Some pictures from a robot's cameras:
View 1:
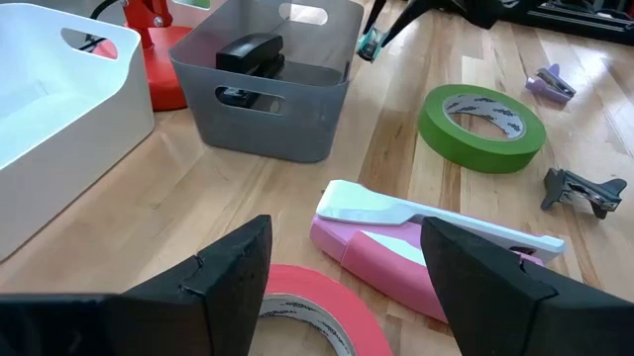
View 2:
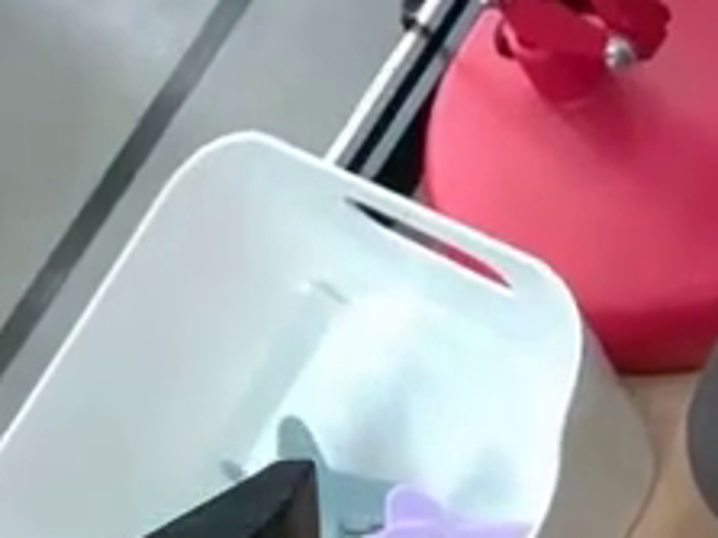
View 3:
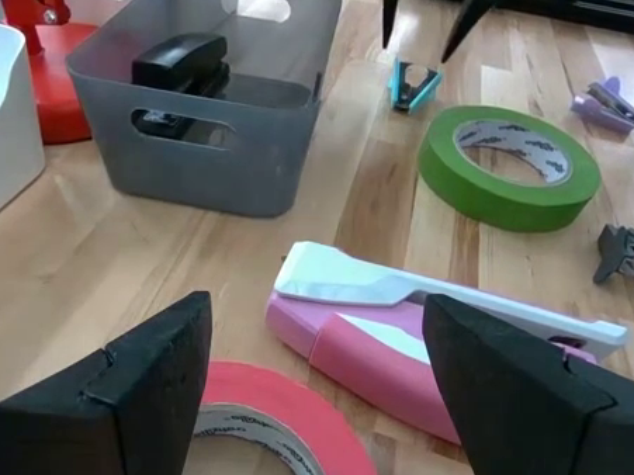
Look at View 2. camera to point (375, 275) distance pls 326 millimeters
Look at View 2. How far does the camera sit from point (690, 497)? 263 millimeters
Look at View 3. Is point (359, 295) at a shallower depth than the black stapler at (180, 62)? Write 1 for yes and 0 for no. 1
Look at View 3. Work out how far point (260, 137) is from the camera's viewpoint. 232 millimeters
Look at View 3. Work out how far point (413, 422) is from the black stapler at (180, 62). 264 millimeters
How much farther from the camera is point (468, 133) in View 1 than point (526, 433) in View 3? 231 millimeters
